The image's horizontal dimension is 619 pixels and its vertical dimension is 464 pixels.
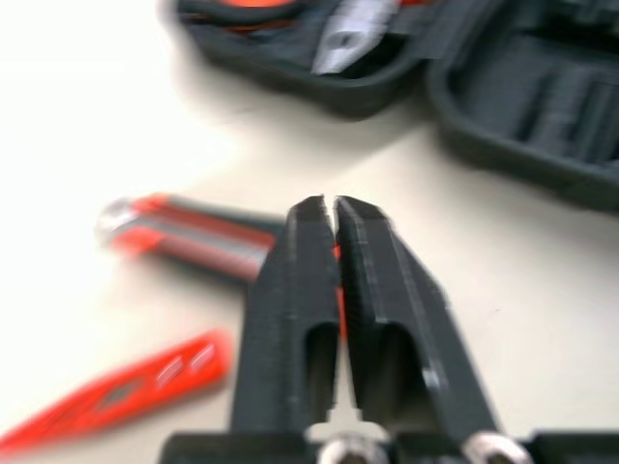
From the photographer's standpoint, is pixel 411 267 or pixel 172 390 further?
pixel 172 390

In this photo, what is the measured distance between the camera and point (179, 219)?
7.38 inches

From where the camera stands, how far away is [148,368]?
0.510 feet

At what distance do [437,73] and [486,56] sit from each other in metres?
0.033

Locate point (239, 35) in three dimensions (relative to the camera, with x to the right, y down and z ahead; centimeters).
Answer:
(-4.2, -11.5, 22.3)

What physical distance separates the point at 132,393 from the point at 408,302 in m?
0.135

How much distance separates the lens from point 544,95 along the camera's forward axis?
6.56 inches

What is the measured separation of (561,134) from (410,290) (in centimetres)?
13.9

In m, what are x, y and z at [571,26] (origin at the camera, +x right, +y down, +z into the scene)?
(0.122, -0.096, 0.177)

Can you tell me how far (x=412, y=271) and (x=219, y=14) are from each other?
21.9cm

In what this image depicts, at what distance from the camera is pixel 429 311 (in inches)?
2.42

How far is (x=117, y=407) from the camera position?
148 mm

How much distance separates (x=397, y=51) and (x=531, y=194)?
9.6 centimetres

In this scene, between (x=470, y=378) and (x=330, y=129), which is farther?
(x=330, y=129)

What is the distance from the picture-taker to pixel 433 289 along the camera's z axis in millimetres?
65

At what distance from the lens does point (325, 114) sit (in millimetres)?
210

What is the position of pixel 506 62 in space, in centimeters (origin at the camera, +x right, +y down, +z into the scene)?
(9.2, -7.9, 17.8)

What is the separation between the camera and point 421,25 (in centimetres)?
19.2

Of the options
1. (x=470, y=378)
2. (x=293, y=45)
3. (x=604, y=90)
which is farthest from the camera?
(x=293, y=45)

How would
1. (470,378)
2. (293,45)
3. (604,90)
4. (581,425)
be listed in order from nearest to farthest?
(470,378) < (581,425) < (604,90) < (293,45)

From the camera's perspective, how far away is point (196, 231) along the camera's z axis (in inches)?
7.11

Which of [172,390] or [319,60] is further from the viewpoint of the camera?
[319,60]

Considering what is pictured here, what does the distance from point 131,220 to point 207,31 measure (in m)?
0.122
